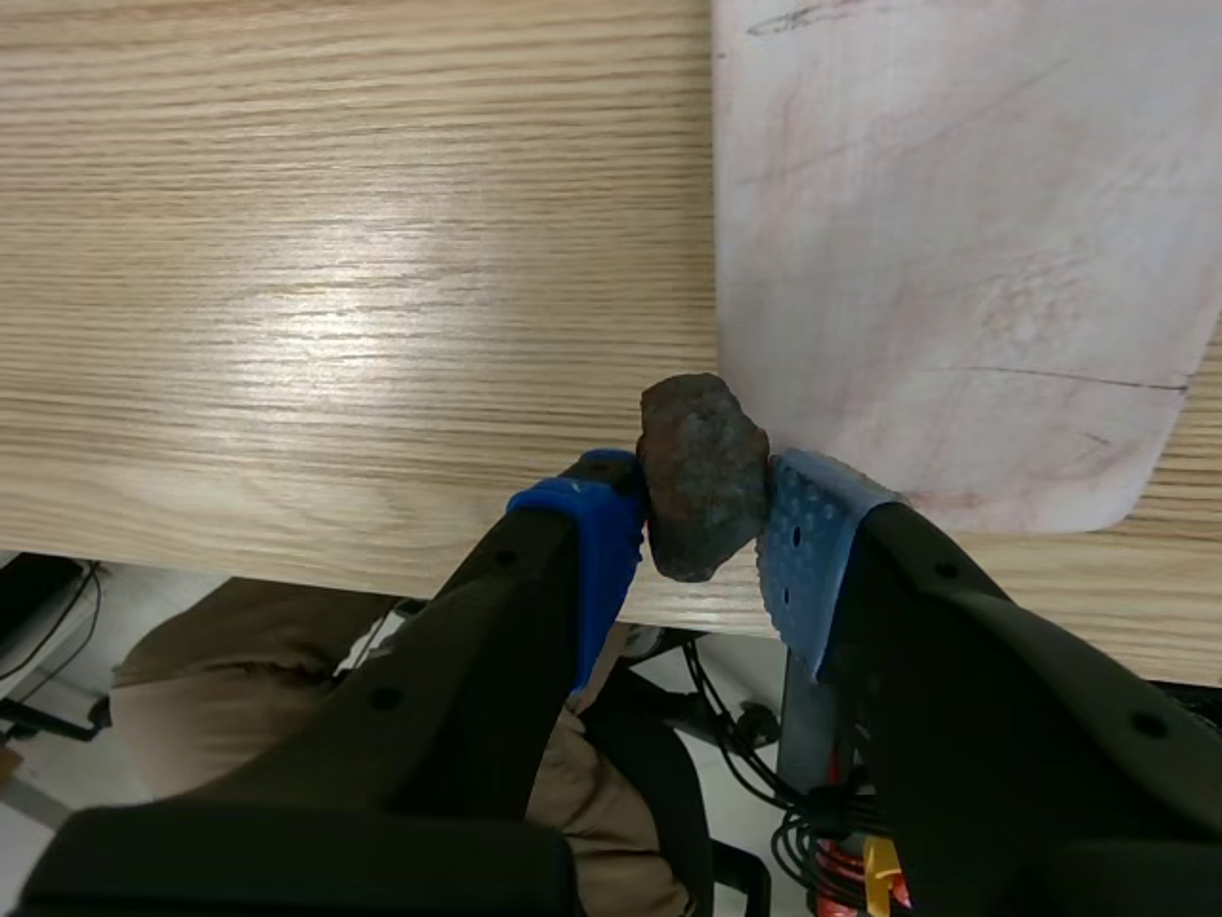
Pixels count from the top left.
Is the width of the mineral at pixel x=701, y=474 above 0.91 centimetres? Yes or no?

Yes

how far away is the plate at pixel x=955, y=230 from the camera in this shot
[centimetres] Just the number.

9.4

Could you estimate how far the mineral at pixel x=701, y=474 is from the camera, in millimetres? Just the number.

126

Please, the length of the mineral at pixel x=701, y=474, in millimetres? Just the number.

34

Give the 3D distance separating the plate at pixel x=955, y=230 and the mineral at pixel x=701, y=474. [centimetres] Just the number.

5.3

